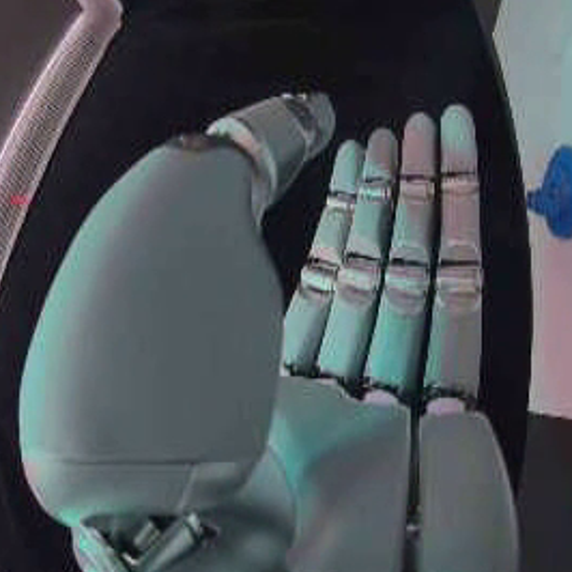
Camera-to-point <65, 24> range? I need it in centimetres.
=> About 94.6 centimeters
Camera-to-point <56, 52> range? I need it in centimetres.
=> About 94.5 centimeters
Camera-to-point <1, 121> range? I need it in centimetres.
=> About 83.9 centimeters
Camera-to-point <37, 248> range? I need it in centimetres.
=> About 96.7 centimeters
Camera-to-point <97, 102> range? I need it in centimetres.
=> About 99.2 centimeters
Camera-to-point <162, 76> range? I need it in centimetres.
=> About 86.1 centimeters
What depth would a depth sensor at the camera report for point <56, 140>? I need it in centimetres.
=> About 107.2 centimeters
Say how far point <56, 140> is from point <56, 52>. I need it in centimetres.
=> About 38.2 centimeters
